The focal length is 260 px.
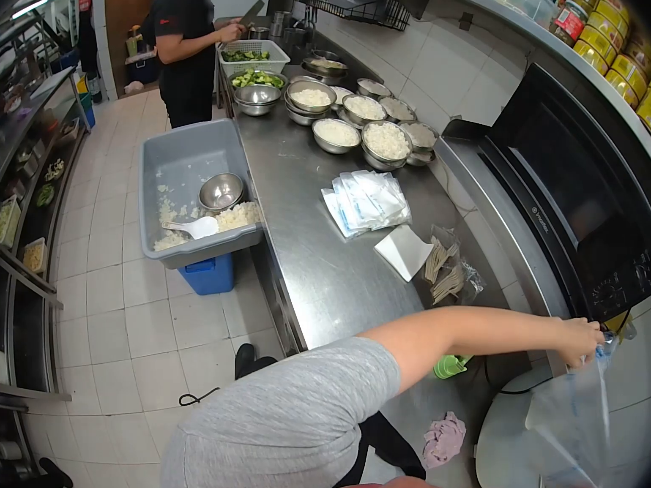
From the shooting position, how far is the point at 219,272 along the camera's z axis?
1073mm

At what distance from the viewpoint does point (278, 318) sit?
1.17 meters

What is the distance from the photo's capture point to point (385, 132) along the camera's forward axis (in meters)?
0.77

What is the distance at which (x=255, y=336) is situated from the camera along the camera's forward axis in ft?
3.94

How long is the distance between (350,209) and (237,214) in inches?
15.08

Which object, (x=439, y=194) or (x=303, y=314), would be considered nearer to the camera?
(x=303, y=314)

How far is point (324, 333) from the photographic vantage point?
0.54m

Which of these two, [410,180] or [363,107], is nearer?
[363,107]

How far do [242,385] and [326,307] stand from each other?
16.91 inches

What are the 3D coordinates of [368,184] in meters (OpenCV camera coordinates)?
(0.123, -0.169, 0.720)

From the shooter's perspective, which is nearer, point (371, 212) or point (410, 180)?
point (371, 212)

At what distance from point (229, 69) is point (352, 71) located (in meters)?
0.63

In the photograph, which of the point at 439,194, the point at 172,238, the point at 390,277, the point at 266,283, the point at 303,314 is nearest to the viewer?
the point at 303,314

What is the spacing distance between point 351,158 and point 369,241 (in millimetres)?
349

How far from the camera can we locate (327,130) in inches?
31.79

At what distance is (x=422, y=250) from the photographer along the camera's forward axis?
0.71 metres

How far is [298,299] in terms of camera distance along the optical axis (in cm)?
56.4

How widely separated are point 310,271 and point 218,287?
0.78 meters

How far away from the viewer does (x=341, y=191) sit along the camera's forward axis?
71.2 centimetres

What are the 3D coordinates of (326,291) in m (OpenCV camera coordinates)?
(0.002, 0.108, 0.587)

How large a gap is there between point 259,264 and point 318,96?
84.8 centimetres

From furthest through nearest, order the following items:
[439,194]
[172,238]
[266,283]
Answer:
[266,283], [439,194], [172,238]

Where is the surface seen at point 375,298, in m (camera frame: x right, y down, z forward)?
(0.121, 0.130, 0.610)
